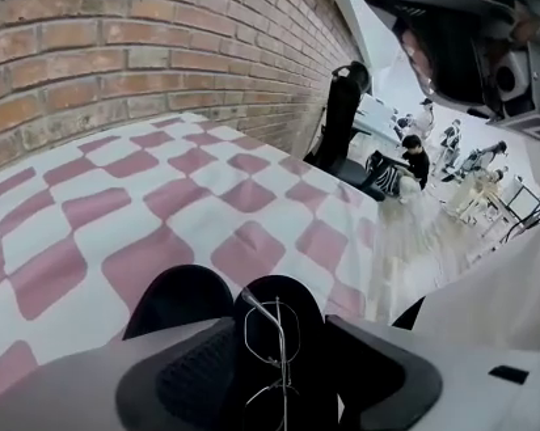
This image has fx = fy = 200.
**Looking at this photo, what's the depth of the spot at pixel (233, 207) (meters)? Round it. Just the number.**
0.27

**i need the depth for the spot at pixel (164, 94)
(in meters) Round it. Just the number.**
0.46

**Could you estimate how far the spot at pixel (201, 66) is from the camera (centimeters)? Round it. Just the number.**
50

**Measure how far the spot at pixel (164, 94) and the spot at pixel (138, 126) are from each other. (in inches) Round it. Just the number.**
5

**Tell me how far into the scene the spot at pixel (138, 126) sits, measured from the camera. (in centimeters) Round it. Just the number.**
40

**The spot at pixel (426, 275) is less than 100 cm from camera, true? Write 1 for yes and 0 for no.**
0

